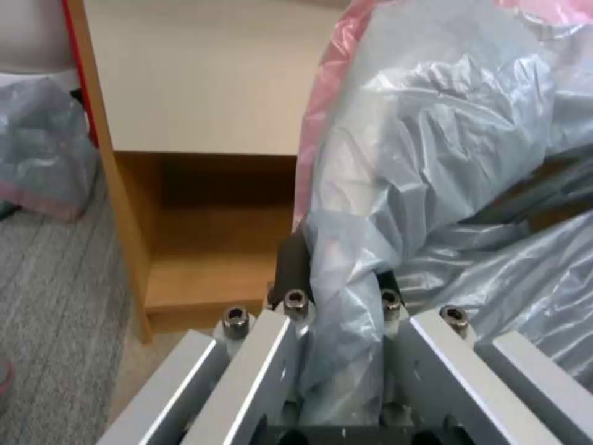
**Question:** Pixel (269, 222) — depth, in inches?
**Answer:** The camera is 24.8 inches from pixel (269, 222).

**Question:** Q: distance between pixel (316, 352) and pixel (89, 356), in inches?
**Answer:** Somewhere around 20.5 inches.

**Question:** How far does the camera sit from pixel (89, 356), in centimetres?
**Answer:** Looks like 47.3 centimetres.

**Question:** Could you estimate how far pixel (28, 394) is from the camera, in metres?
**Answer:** Somewhere near 0.427 metres.

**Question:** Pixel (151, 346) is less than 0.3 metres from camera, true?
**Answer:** no

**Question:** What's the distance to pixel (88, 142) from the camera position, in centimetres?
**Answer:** Depth: 73.5 centimetres.

